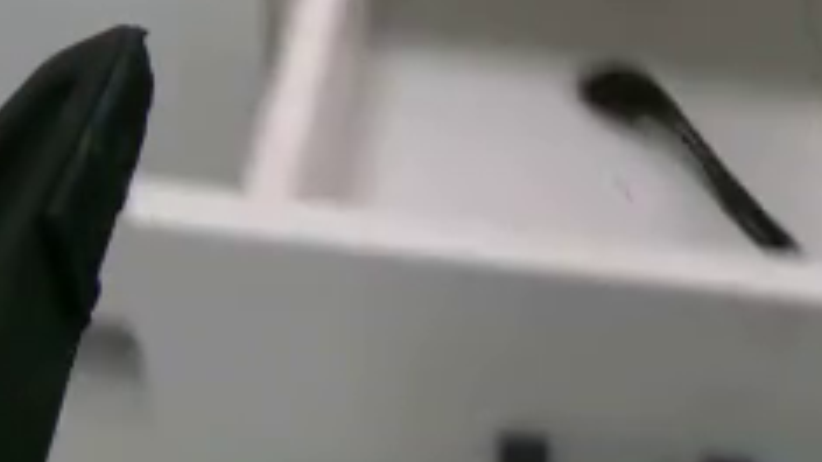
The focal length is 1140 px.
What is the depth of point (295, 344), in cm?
37.0
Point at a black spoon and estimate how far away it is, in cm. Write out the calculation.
Position in the image: (627, 96)
Endpoints: (593, 70), (764, 209)
Size in pixels = √((764 − 593)² + (209 − 70)²) = 220 px
Real size ≈ 12.8 cm
Distance from the camera = focal length × real size / size in pixels = 1140 × 12.8 / 220 = 66.3 cm
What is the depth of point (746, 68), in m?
0.692
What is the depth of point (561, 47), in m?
0.685
